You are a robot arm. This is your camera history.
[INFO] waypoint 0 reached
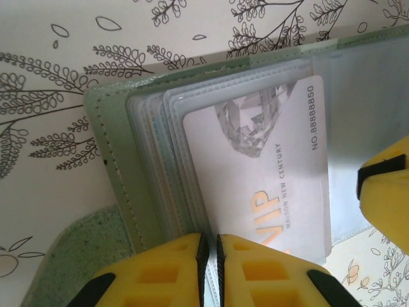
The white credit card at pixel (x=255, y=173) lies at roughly 9.1 centimeters from the camera.
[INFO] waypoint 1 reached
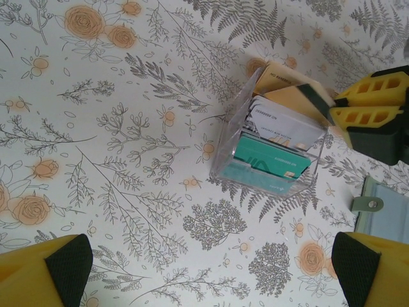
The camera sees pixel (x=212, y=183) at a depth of 28.8 centimeters.
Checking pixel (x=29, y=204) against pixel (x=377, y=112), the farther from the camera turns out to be pixel (x=29, y=204).
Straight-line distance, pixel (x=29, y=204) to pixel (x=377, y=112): 31.1 centimeters.
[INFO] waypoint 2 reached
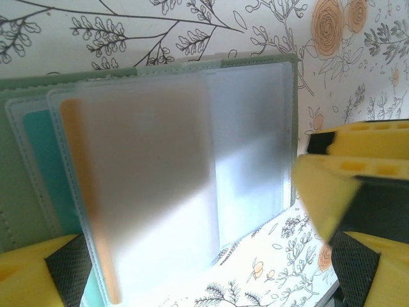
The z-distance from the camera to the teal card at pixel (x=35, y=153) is 8.4 centimeters.
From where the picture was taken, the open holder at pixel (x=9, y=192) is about 8.3 centimeters away.
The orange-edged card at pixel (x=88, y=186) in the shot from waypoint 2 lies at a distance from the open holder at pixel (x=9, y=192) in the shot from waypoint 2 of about 2.4 centimeters.
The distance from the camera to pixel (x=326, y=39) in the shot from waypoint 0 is 10.7 centimeters.
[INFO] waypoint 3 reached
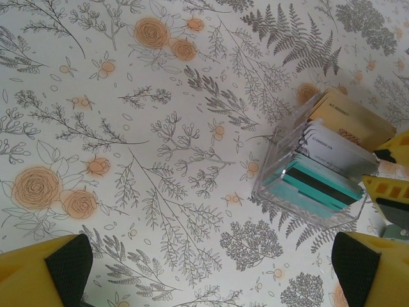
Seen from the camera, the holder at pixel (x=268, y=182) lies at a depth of 26.1 centimeters.
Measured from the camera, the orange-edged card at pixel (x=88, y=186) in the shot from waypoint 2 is 9.1 centimeters away.
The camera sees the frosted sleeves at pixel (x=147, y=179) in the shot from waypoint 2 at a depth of 10.1 centimeters.
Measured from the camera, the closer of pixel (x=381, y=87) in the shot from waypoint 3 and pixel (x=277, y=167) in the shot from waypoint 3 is pixel (x=277, y=167) in the shot from waypoint 3.
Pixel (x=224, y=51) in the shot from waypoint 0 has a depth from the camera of 9.0 centimeters.
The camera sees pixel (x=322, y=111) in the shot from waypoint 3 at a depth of 25.3 centimeters.
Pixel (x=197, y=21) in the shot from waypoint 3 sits 30.4 centimeters from the camera.
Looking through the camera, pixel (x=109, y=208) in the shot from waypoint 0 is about 8.6 centimeters away.
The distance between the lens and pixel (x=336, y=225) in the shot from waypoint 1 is 33.6 centimeters.
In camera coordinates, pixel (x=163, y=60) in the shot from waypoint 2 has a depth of 10.7 centimeters.
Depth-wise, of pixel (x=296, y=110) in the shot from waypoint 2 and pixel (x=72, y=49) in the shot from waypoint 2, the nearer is pixel (x=72, y=49) in the shot from waypoint 2.
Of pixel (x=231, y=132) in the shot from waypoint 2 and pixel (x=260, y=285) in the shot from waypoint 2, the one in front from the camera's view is pixel (x=231, y=132) in the shot from waypoint 2.
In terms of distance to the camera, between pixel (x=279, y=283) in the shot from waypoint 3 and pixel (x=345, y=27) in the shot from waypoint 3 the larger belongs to pixel (x=345, y=27) in the shot from waypoint 3.
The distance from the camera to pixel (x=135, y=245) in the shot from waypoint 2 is 10.5 centimeters.
